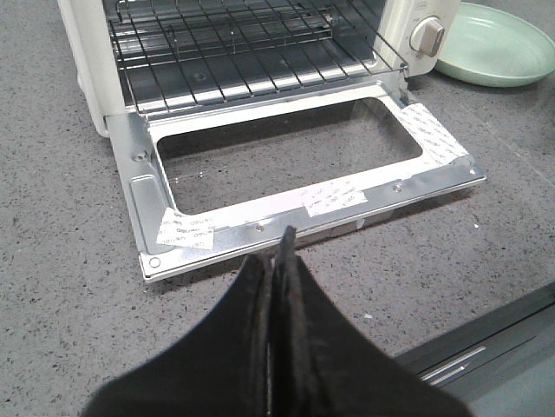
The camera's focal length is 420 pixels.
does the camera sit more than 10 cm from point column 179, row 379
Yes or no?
no

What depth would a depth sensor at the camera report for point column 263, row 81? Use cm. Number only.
42.0

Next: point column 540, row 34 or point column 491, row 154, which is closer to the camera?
point column 491, row 154

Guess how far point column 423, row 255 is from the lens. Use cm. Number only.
34.4

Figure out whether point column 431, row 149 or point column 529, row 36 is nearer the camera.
point column 431, row 149

